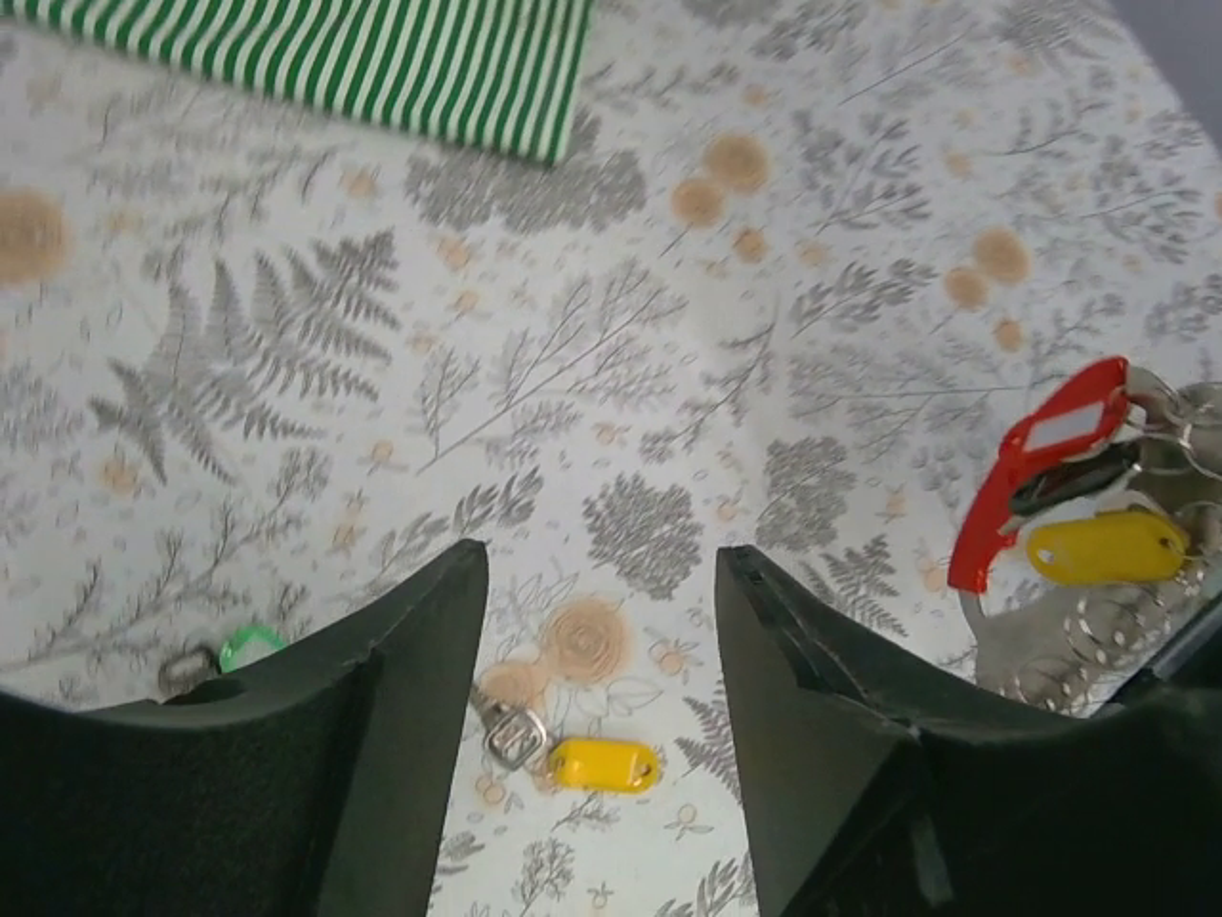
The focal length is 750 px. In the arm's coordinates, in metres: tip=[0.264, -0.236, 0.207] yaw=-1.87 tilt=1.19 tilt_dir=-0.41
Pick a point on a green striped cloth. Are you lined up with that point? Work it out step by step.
Green striped cloth: at (346, 58)
Going straight down, the gripper lands at: (483, 634)
Error right in the image ≈ -0.087 m
Error up in the image ≈ 0.289 m
Image right, in the arm's axes = (cos(yaw), sin(yaw)) = (cos(-1.87), sin(-1.87)) = (-0.295, -0.956)
Image up, in the arm's axes = (-sin(yaw), cos(yaw)) = (0.956, -0.295)
Move = error right * image right + error up * image up = -0.087 * (-0.295, -0.956) + 0.289 * (0.956, -0.295) = (0.302, -0.002) m
New position = tip + move = (0.264, -0.236) + (0.302, -0.002) = (0.566, -0.238) m
Length of the move = sqrt(0.302^2 + (-0.002)^2) = 0.302 m
Lined up (within 0.02 m)? 0.302 >= 0.02, so no
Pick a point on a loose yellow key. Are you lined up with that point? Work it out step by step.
Loose yellow key: at (608, 767)
Going straight down, the gripper lands at: (483, 634)
Error right in the image ≈ 0.056 m
Error up in the image ≈ -0.056 m
Image right, in the arm's axes = (cos(yaw), sin(yaw)) = (cos(-1.87), sin(-1.87)) = (-0.295, -0.956)
Image up, in the arm's axes = (-sin(yaw), cos(yaw)) = (0.956, -0.295)
Move = error right * image right + error up * image up = 0.056 * (-0.295, -0.956) + (-0.056) * (0.956, -0.295) = (-0.070, -0.037) m
New position = tip + move = (0.264, -0.236) + (-0.070, -0.037) = (0.194, -0.273) m
Length of the move = sqrt((-0.070)^2 + (-0.037)^2) = 0.079 m
Lined up (within 0.02 m)? 0.079 >= 0.02, so no
